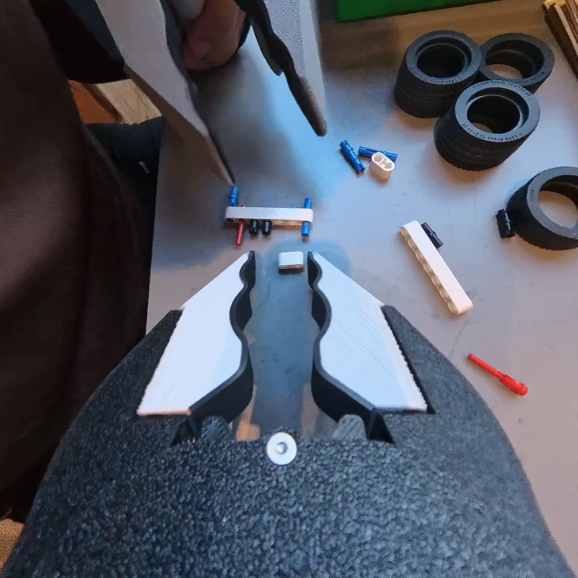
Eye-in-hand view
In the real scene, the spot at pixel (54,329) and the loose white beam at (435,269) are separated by 224 millimetres, point to point.
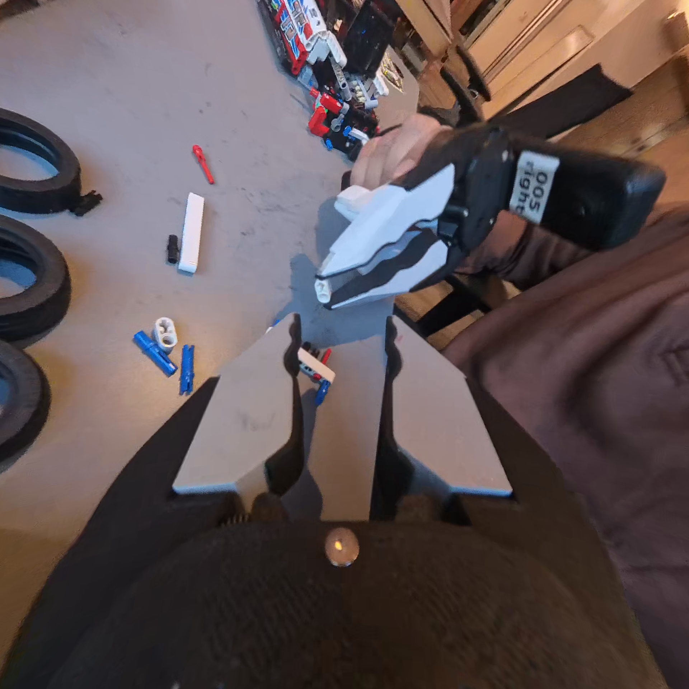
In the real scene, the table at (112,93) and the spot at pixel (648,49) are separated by 6597 millimetres, point to point.
